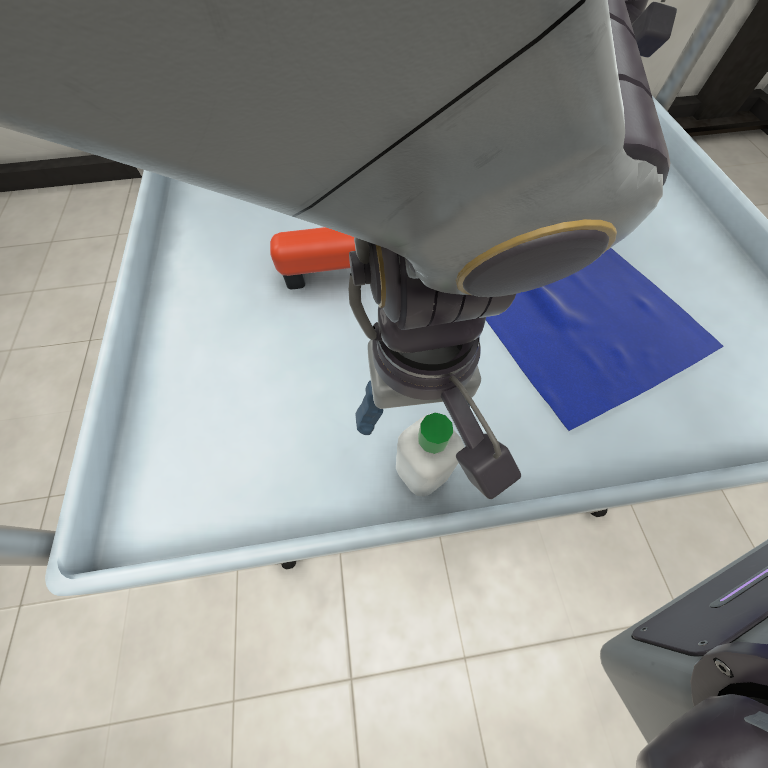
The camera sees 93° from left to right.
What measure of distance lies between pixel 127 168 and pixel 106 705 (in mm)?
2198

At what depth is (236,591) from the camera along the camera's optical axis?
40.27 inches

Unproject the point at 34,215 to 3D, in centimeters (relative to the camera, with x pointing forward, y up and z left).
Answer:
(175.9, 81.9, 169.9)

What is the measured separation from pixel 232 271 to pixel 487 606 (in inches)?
41.07

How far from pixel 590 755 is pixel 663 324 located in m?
1.027

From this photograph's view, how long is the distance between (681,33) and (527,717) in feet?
9.418

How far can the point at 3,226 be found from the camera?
5.662 feet

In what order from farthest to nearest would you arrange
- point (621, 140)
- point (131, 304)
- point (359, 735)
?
point (359, 735)
point (131, 304)
point (621, 140)

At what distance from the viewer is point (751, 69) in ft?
5.993

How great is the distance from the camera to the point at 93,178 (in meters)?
1.851

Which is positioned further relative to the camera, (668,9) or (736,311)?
(736,311)

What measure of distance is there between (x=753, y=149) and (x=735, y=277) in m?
2.241

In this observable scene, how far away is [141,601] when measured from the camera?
1.014 meters

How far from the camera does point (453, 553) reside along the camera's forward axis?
1060mm

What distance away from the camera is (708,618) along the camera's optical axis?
0.536 feet

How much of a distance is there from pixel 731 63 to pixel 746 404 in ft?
8.063

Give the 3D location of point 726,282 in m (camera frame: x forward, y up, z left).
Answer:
(0.566, 0.159, -0.536)

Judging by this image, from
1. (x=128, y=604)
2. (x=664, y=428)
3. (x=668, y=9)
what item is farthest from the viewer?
(x=128, y=604)

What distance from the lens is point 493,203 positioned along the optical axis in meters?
0.072

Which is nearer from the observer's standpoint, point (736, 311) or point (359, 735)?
point (736, 311)

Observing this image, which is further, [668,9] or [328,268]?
[328,268]

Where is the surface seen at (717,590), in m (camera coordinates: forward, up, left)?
(0.183, -0.105, -0.169)

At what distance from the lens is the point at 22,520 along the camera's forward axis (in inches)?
43.97
